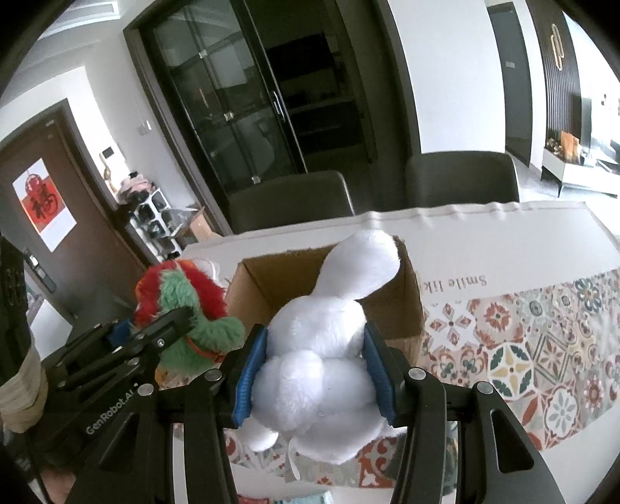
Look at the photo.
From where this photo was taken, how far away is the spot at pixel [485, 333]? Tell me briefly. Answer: It's about 11.8 in away.
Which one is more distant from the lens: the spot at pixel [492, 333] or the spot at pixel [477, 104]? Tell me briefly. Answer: The spot at pixel [477, 104].
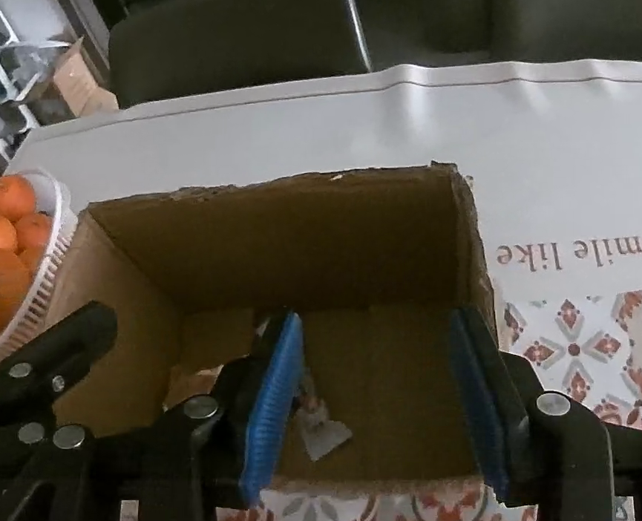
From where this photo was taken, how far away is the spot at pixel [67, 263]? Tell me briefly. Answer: It's about 9.8 in away.
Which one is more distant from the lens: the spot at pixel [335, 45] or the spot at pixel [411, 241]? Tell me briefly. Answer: The spot at pixel [335, 45].
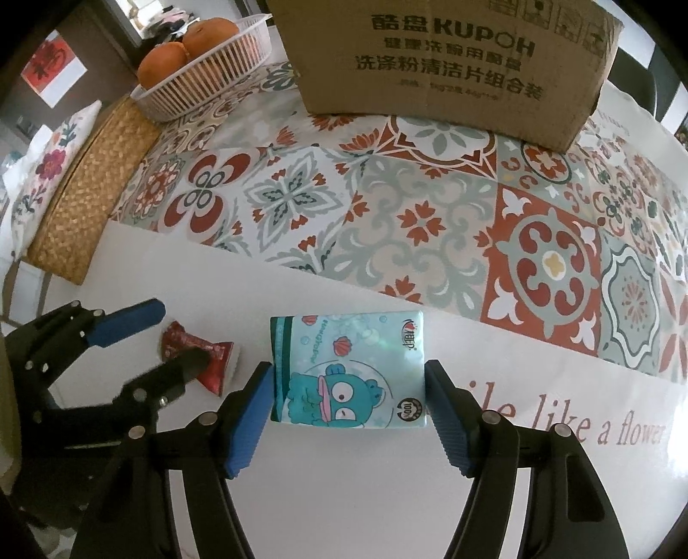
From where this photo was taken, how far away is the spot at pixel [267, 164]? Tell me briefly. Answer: It's about 7.4 in away.
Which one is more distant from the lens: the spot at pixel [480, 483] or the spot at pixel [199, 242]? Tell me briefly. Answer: The spot at pixel [199, 242].
